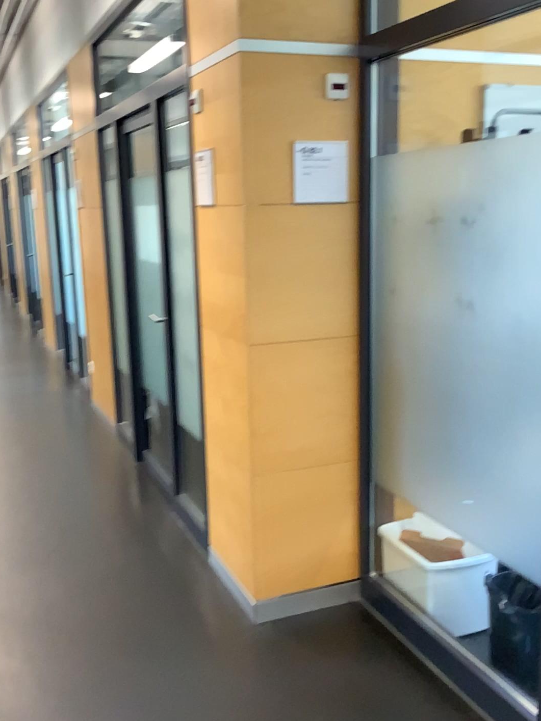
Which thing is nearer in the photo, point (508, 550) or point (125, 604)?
point (508, 550)

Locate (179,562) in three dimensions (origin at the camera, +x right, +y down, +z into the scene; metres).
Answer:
(-0.41, 0.92, 3.69)

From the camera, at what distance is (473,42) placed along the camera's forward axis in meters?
3.07

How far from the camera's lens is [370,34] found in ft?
8.72

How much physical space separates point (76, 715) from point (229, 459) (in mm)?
1015

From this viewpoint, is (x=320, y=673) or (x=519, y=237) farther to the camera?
(x=320, y=673)

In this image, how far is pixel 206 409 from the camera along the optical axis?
3110mm

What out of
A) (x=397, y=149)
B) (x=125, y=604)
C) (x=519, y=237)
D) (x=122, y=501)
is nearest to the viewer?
(x=519, y=237)

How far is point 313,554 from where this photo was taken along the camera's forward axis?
10.5ft

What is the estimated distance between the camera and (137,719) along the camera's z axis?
8.38ft

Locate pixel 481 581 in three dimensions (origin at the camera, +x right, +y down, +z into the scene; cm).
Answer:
(75, 79, 287)

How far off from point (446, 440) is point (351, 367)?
64 cm

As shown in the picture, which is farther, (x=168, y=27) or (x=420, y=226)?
(x=168, y=27)

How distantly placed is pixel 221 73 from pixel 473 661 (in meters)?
2.09

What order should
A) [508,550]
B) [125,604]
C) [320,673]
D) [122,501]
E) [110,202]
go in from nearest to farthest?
[508,550]
[320,673]
[125,604]
[122,501]
[110,202]

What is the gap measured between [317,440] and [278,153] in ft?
3.52

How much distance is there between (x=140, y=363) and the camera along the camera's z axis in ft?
15.5

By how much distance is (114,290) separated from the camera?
4878mm

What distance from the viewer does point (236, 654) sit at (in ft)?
9.55

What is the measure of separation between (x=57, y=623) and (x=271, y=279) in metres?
1.57

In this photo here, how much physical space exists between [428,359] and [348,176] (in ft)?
2.57

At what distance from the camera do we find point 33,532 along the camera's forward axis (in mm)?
4043

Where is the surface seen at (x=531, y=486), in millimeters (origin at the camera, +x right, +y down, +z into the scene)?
(707, 340, 2194)
